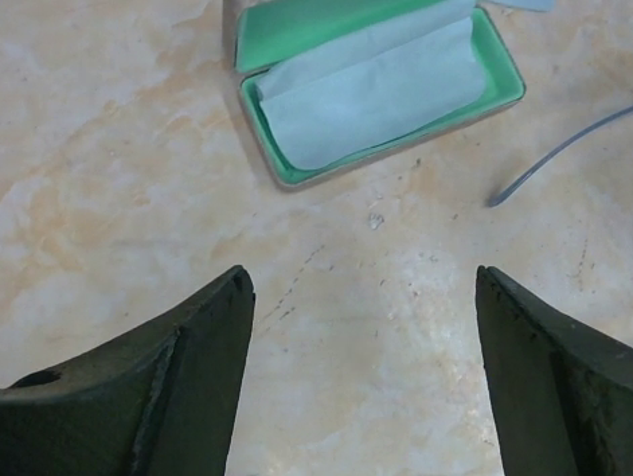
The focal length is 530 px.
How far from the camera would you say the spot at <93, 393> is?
6.8 cm
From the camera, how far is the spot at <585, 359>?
8.0 cm
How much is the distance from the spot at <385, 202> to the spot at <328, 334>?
7.8 cm
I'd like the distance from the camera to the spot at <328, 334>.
27.5 cm
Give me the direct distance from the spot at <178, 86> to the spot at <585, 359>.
25.6 cm
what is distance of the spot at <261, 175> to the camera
28.3 cm
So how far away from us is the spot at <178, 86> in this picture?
28.5 cm
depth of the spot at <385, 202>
29.1 cm
